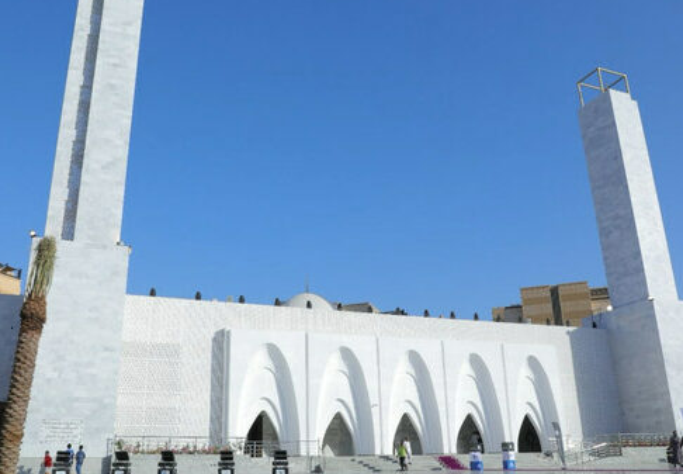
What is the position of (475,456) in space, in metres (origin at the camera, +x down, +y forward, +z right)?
(7.76, 23.90, 4.74)

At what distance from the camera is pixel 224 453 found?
73.6 feet

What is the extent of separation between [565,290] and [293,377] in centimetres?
4489

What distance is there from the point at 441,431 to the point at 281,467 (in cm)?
1271

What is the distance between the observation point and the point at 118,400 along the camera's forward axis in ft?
86.6

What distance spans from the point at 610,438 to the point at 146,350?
79.3 feet

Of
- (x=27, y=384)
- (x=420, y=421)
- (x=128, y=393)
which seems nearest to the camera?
(x=27, y=384)

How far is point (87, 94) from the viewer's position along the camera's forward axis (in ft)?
92.8

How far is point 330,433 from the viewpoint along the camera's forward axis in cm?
3342

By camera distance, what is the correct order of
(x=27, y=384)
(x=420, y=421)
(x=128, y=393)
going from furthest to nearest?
(x=420, y=421) > (x=128, y=393) > (x=27, y=384)

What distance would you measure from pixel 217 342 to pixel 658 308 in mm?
23348

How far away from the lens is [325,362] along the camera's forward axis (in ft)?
101

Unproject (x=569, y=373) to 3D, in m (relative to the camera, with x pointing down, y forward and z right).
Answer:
(7.43, 36.90, 12.43)

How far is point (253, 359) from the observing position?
1158 inches

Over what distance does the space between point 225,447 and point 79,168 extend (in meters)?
12.9

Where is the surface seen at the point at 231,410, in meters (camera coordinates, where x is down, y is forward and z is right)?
(7.26, 28.00, -4.64)

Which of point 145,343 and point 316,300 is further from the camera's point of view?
point 316,300

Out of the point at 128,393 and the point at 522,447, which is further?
the point at 522,447

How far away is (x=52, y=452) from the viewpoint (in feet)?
74.8

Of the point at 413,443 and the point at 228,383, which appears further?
the point at 413,443

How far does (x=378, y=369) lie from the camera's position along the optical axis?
104 feet

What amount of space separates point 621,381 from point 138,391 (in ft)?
85.7

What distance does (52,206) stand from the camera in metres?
26.6
